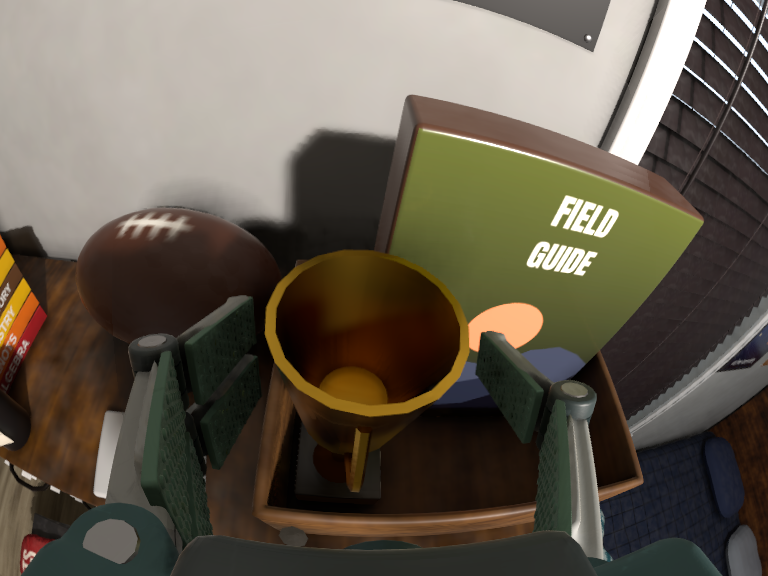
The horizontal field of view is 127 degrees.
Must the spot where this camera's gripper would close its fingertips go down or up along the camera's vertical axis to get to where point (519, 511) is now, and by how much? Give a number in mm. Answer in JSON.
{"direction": "down", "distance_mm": 108}

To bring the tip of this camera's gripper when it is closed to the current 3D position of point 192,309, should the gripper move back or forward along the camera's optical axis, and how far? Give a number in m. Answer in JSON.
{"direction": "forward", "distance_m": 0.105}

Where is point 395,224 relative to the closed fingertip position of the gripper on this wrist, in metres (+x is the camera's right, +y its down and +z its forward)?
(0.014, -0.072, 0.008)

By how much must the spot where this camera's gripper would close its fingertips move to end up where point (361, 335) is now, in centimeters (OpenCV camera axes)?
(-0.4, -1.2, 1.9)

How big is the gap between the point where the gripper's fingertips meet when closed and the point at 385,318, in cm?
2.6

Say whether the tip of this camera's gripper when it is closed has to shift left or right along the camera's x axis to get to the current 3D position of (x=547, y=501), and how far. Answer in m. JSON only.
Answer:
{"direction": "right", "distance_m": 0.054}

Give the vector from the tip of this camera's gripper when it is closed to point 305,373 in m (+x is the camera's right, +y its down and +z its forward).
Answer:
(-0.031, 0.004, -0.006)

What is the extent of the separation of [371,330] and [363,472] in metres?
0.081

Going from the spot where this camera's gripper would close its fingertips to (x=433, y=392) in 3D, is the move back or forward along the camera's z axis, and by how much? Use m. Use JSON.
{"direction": "back", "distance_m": 0.052}

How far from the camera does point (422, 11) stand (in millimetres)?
242

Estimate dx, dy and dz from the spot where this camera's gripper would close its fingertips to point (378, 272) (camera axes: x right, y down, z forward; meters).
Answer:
(0.005, -0.046, -0.003)

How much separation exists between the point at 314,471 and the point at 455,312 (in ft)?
0.703

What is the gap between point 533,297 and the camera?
8.71 inches

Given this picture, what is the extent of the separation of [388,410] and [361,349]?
0.279 feet

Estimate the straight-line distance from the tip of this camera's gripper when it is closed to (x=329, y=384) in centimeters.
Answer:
3.5

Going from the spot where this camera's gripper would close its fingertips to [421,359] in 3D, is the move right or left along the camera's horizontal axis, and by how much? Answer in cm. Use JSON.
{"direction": "right", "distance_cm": 2.7}

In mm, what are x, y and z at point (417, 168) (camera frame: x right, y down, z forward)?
(16, -56, 155)

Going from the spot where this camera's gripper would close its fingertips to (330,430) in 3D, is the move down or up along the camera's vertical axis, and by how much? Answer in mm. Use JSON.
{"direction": "down", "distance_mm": 21}

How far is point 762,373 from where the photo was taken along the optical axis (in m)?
1.042

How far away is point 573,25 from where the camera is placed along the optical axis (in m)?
0.235
